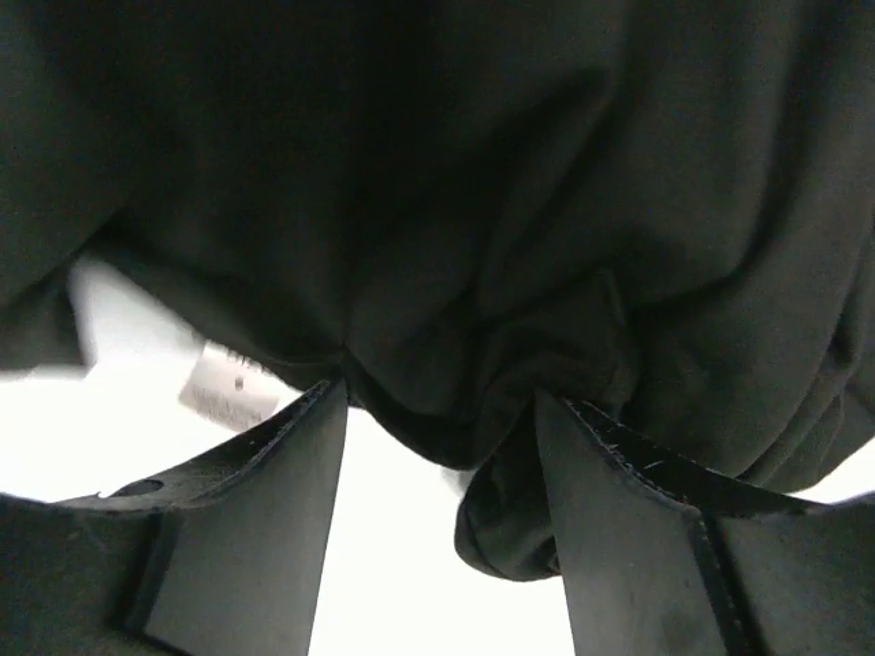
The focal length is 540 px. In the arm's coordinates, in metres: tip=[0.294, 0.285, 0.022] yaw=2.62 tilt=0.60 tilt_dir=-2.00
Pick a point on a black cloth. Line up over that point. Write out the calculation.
Black cloth: pixel (466, 205)
Spot straight below the gripper: (433, 381)
Offset right in the image ≈ 0.009 m
Offset up in the image ≈ 0.048 m
Image right, in the arm's axes = (cos(yaw), sin(yaw)) = (cos(2.62), sin(2.62)) = (-0.867, 0.498)
Image up, in the arm's axes = (-sin(yaw), cos(yaw)) = (-0.498, -0.867)
Move = offset right × image right + offset up × image up = 0.009 × (-0.867, 0.498) + 0.048 × (-0.498, -0.867) = (-0.032, -0.037) m
Goal = tip + move = (0.294, 0.285) + (-0.032, -0.037) = (0.262, 0.248) m
Distance to move = √((-0.032)² + (-0.037)²) = 0.049 m
Already lined up (within 0.02 m)? 0.049 ≥ 0.02, so no
